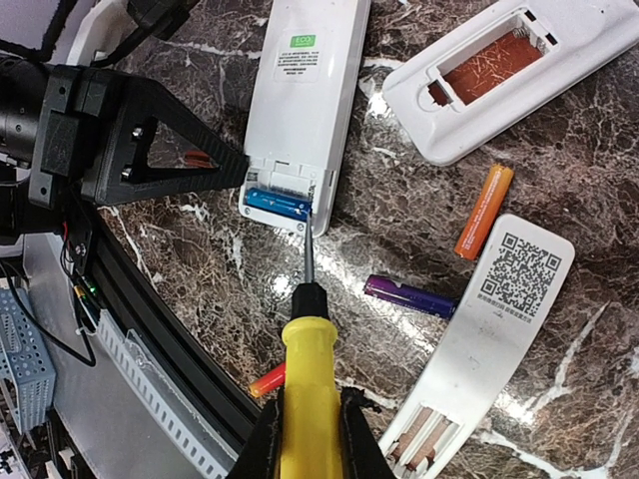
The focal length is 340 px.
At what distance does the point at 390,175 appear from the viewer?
0.16 metres

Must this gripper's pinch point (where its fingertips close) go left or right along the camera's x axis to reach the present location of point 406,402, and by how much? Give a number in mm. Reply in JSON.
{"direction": "right", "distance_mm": 44}

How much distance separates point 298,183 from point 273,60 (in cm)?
7.0

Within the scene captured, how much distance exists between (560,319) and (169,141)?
0.27m

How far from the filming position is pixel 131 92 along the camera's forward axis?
13.3 centimetres

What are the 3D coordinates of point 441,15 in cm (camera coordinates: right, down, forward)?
(6.6, -11.2, 13.7)

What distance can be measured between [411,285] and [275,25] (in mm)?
157

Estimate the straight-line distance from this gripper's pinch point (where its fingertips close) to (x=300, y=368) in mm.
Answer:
15

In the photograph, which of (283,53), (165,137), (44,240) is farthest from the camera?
(44,240)

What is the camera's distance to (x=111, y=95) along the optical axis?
0.399 ft

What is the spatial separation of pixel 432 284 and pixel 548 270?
5.6 centimetres

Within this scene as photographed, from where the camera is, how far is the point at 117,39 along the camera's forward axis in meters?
0.14

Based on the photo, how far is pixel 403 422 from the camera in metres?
0.14

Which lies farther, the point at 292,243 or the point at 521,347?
the point at 292,243

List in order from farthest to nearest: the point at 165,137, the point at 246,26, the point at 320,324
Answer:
the point at 165,137
the point at 246,26
the point at 320,324

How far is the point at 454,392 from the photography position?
12.8cm

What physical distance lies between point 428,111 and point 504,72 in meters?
0.04

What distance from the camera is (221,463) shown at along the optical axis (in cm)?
23.5

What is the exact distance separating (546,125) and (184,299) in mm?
249

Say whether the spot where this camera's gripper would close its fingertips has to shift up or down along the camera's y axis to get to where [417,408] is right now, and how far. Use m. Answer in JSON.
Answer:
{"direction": "down", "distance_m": 0.025}

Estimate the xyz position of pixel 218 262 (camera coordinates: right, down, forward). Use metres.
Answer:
(-0.060, 0.015, 0.219)

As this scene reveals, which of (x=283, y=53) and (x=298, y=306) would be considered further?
(x=283, y=53)

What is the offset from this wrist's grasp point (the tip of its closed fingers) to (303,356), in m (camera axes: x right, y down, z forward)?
(-0.002, -0.017, 0.006)

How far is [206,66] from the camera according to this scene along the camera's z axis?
0.22 meters

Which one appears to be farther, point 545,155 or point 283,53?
point 283,53

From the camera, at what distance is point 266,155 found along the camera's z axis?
17.4 centimetres

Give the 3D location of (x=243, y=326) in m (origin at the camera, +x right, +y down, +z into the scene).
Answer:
(-0.043, 0.056, 0.212)
